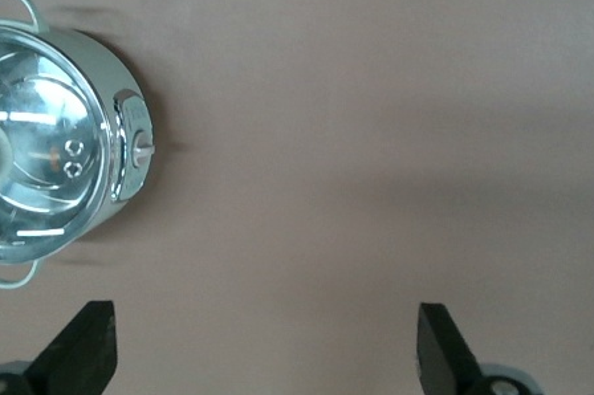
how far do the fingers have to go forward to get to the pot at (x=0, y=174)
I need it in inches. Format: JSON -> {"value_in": 12.2}
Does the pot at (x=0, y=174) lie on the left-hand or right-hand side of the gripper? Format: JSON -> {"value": "left"}
